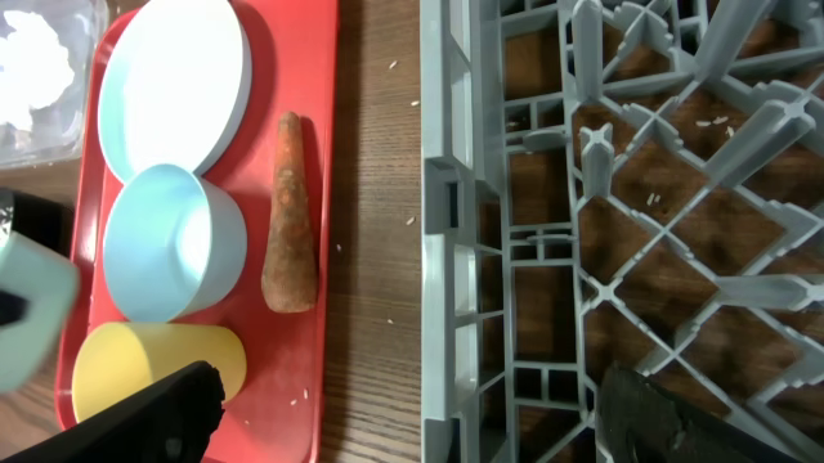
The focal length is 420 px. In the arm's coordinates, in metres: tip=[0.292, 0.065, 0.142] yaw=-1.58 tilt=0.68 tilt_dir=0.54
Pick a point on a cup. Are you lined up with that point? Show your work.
Cup: pixel (119, 341)
Where the gripper would land if lowered straight down: (511, 330)
Offset right in the picture ≈ -0.242 m
Offset up in the picture ≈ -0.014 m
Picture right, in the arm's axes = (cos(yaw), sin(yaw)) = (cos(-1.58), sin(-1.58)) = (-0.009, -1.000)
Picture up, in the arm's axes = (-sin(yaw), cos(yaw)) = (1.000, -0.009)
Move = offset right × picture right + offset up × picture up = -0.242 × (-0.009, -1.000) + (-0.014) × (1.000, -0.009) = (-0.012, 0.242) m
Goal = tip + move = (0.292, 0.065) + (-0.012, 0.242) = (0.280, 0.307) m
Length of the move = √((-0.012)² + 0.242²) = 0.242 m
Lined up (within 0.02 m)? 0.242 ≥ 0.02, so no
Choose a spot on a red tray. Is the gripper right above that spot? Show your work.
Red tray: pixel (271, 428)
Where the gripper would land if lowered straight down: (511, 330)
Offset right in the picture ≈ -0.171 m
Offset up in the picture ≈ -0.078 m
Picture right, in the arm's axes = (cos(yaw), sin(yaw)) = (cos(-1.58), sin(-1.58)) = (-0.009, -1.000)
Picture up, in the arm's axes = (-sin(yaw), cos(yaw)) = (1.000, -0.009)
Move = offset right × picture right + offset up × picture up = -0.171 × (-0.009, -1.000) + (-0.078) × (1.000, -0.009) = (-0.076, 0.172) m
Goal = tip + move = (0.292, 0.065) + (-0.076, 0.172) = (0.216, 0.237) m
Length of the move = √((-0.076)² + 0.172²) = 0.188 m
Lined up (within 0.02 m)? 0.188 ≥ 0.02, so no
